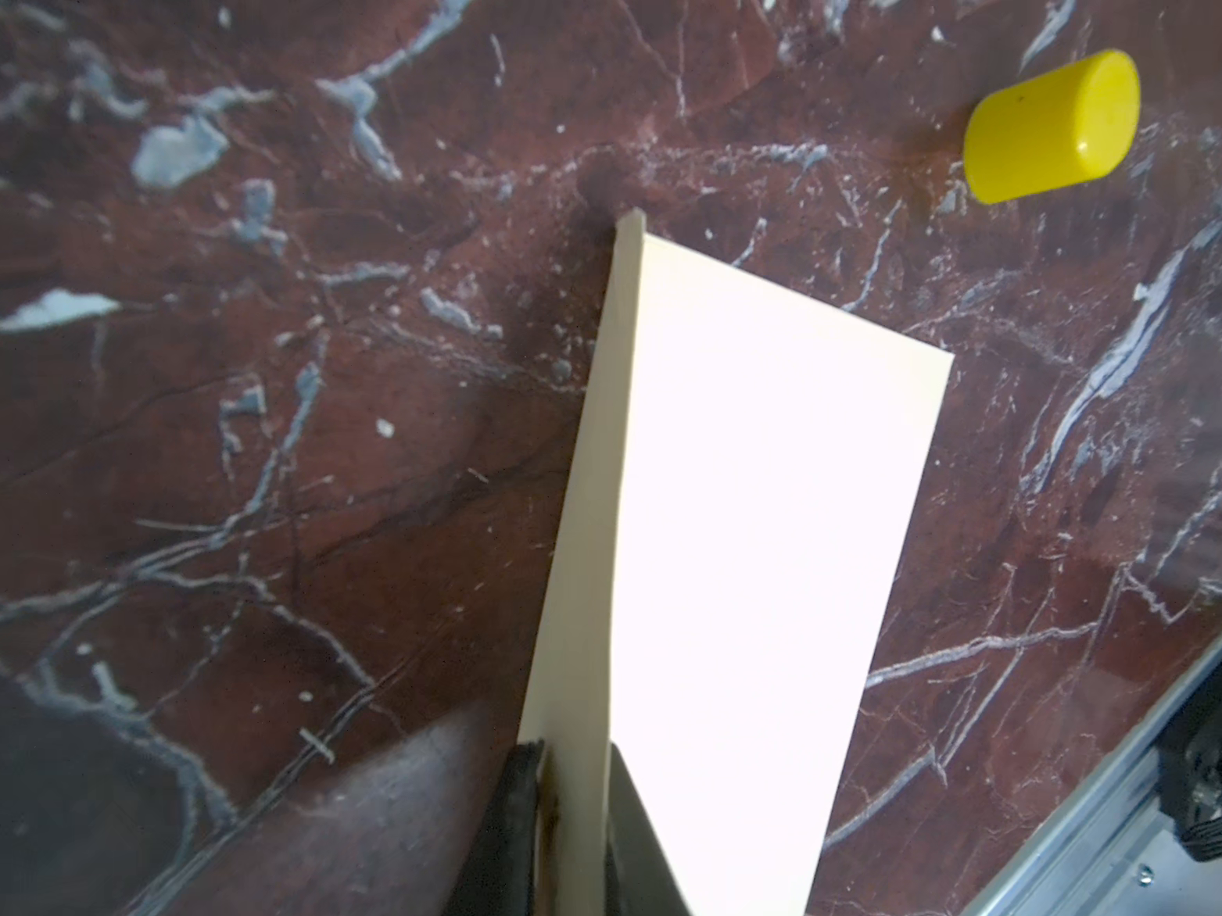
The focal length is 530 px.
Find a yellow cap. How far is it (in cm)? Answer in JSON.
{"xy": [1050, 131], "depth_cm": 12.4}
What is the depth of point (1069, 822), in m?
0.238
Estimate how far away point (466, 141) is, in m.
0.092
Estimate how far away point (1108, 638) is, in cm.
22.3
